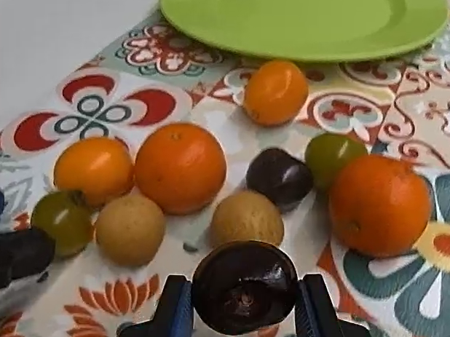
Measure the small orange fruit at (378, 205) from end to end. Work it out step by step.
True size ≈ 3.9 cm
Edge pixels: (332, 185), (425, 226)
Size in the image = sqrt((425 - 332)^2 + (226 - 185)^2) = 102 px
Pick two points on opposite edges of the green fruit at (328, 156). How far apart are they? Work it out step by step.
True size ≈ 2.4 cm
Edge pixels: (311, 172), (350, 136)
Size in the image = sqrt((350 - 311)^2 + (172 - 136)^2) = 53 px
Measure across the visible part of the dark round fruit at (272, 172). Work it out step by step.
True size ≈ 2.8 cm
Edge pixels: (252, 159), (306, 196)
Size in the image = sqrt((306 - 252)^2 + (196 - 159)^2) = 65 px
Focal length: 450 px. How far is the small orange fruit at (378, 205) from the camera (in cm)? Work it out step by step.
Depth = focal length * true size / size in the image = 450 * 3.9 / 102 = 17.2 cm
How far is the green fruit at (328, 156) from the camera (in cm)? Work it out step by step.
Depth = focal length * true size / size in the image = 450 * 2.4 / 53 = 20.4 cm
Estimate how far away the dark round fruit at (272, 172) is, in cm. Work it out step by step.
Depth = focal length * true size / size in the image = 450 * 2.8 / 65 = 19.4 cm
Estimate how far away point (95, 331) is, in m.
0.159
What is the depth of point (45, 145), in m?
0.236
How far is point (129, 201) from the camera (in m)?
0.174
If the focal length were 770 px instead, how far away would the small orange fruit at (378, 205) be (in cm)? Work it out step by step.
Depth = focal length * true size / size in the image = 770 * 3.9 / 102 = 29.4 cm
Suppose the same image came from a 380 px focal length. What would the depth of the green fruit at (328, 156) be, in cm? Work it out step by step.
Depth = focal length * true size / size in the image = 380 * 2.4 / 53 = 17.2 cm
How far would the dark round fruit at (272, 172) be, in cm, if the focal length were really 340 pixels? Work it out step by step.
Depth = focal length * true size / size in the image = 340 * 2.8 / 65 = 14.6 cm
